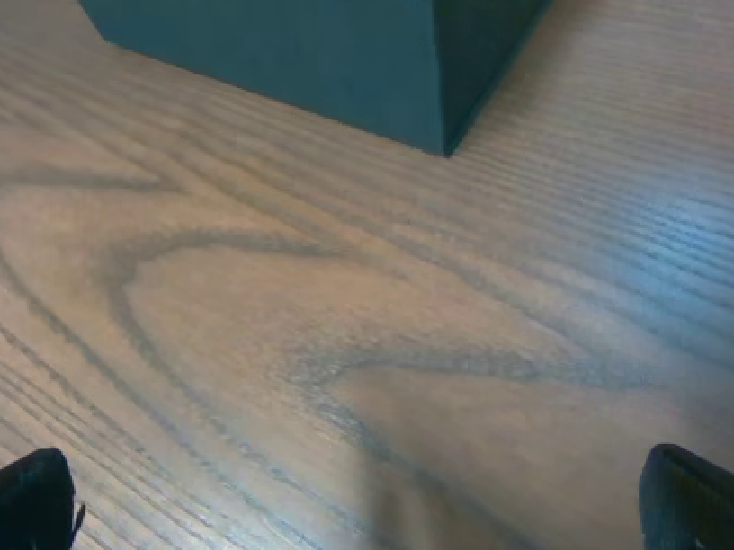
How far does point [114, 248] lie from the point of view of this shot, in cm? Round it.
24 centimetres.

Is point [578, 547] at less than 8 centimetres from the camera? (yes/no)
No.

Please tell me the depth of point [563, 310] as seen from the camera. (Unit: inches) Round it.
8 inches.

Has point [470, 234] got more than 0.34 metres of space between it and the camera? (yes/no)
No.

